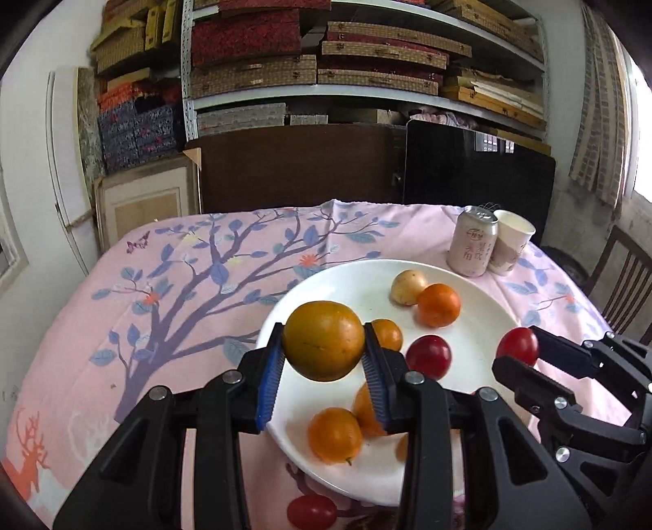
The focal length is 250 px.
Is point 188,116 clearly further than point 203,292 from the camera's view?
Yes

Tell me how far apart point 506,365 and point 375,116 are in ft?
3.628

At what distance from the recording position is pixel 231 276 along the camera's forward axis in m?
0.327

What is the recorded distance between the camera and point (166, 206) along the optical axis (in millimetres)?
927

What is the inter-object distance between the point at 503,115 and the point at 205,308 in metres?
1.447

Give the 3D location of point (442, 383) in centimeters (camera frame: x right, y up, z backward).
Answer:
(10.7, -10.2, -18.8)

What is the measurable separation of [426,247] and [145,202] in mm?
1141

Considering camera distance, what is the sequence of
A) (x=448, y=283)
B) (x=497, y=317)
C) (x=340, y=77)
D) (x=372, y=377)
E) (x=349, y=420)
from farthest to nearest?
(x=340, y=77) > (x=448, y=283) > (x=497, y=317) > (x=349, y=420) > (x=372, y=377)

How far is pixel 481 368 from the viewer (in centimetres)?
19.5

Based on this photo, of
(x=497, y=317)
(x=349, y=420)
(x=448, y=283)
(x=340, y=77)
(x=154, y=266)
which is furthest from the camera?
(x=340, y=77)

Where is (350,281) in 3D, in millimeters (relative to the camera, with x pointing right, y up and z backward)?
(32, -14, -280)

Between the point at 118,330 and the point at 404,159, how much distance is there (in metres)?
1.113

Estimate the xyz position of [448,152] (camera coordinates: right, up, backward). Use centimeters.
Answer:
(52.9, 48.5, -87.3)

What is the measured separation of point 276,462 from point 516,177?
138.8cm

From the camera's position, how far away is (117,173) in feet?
2.841

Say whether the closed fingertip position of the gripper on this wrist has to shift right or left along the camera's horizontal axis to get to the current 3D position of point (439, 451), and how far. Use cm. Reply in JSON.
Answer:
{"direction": "right", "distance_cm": 3.0}

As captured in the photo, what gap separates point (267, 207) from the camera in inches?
41.14

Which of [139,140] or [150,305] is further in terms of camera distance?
[139,140]

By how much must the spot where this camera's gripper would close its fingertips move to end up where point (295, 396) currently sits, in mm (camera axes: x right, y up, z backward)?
(-21, -66, -48)

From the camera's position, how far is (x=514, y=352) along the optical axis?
0.334ft

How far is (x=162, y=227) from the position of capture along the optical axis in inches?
17.40

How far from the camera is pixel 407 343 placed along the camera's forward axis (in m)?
0.229

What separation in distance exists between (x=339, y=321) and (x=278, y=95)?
1.044m

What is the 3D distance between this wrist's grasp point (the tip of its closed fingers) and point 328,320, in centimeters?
3.4

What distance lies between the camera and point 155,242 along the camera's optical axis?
399 millimetres

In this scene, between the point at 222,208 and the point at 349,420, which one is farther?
the point at 222,208

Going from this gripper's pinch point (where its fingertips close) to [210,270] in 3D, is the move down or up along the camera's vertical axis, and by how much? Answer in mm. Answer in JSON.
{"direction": "up", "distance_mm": 31}
